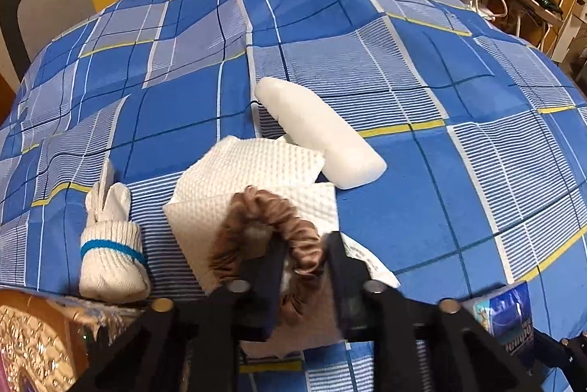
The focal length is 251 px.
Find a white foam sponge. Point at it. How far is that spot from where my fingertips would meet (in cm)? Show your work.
Where the fingertips would meet: at (305, 237), depth ≈ 13.1 cm
White foam sponge: at (322, 136), depth ≈ 14.7 cm
Ahead = object depth - fingertip depth = 14.7 - 13.1 = 1.6 cm
Right of the fingertips ≈ 1.0 cm
Down from the fingertips ≈ -5.6 cm
Total distance = √(ahead² + right² + down²) = √(1.6² + 1.0² + (-5.6)²) = 5.9 cm
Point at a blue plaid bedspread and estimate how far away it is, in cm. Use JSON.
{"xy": [454, 83], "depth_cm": 22.2}
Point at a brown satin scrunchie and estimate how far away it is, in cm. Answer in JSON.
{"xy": [270, 213], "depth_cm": 11.6}
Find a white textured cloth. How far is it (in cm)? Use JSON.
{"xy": [253, 173], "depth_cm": 14.6}
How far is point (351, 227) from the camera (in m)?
0.17
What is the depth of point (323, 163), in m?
0.14
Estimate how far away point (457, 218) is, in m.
0.16
